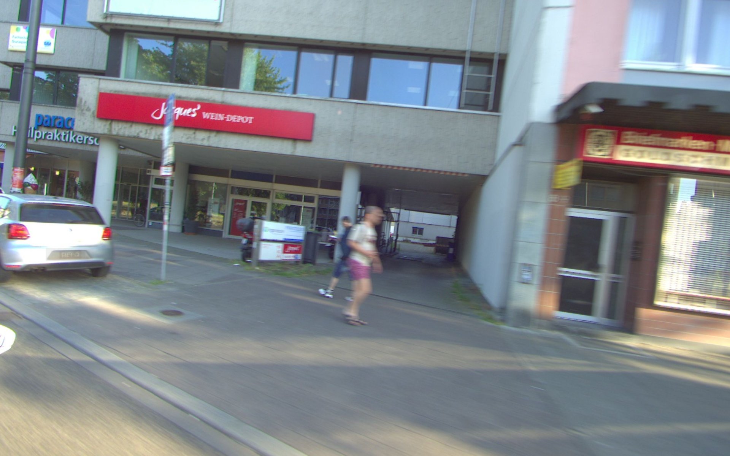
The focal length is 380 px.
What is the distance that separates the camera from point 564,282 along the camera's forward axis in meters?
7.35

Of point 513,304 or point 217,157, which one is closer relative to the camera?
point 513,304

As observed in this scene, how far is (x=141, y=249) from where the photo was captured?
1155cm

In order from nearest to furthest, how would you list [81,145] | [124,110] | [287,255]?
[287,255], [124,110], [81,145]

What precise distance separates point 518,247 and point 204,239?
14.8 metres

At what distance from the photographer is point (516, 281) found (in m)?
6.81

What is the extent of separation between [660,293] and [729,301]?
161 cm

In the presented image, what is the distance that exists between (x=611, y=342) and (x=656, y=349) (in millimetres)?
726

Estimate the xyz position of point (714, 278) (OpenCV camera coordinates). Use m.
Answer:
(6.26, 0.70, 6.75)

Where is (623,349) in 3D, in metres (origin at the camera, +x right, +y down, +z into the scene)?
(4.18, 1.74, 6.10)

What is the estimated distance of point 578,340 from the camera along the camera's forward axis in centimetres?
635

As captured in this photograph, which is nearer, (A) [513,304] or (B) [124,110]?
(A) [513,304]

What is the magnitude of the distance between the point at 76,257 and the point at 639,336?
9.92 m

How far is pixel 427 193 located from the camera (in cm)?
1931

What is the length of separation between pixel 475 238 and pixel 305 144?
6.86m

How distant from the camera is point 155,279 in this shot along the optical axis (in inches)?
302

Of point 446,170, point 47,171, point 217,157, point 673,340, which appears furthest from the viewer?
point 47,171

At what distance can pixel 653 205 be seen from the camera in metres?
6.54

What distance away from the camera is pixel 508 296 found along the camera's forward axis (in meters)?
6.93

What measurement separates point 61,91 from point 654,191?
2913 cm

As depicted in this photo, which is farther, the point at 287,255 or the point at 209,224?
the point at 209,224

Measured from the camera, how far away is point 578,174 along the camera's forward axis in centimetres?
600

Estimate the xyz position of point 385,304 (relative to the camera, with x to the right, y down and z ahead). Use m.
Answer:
(0.38, 1.29, 7.65)
